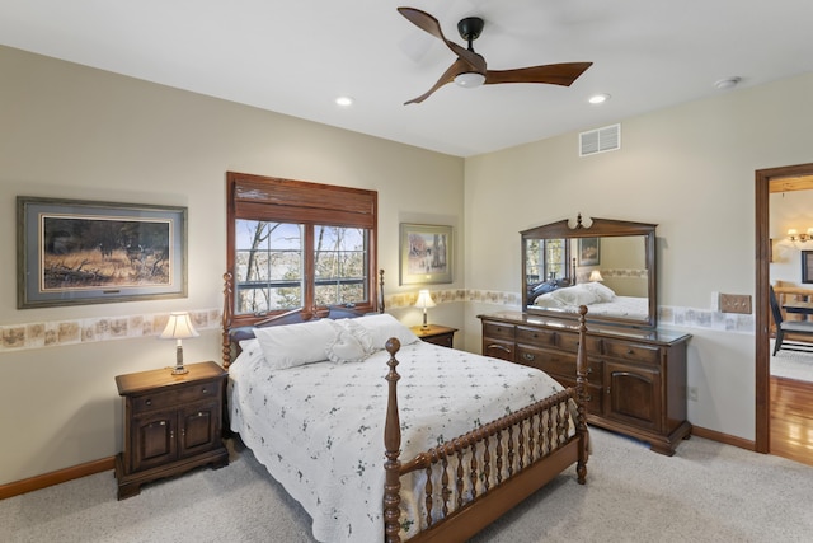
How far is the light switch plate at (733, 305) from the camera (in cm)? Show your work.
Endpoints: (718, 303), (752, 305)
Real size: about 27.7 cm
Size in pixels = sqrt((752 - 718)^2 + (305 - 303)^2) = 34 px
Focal length: about 410 px
Distance = focal length * real size / size in pixels = 410 * 27.7 / 34 = 334.0 cm
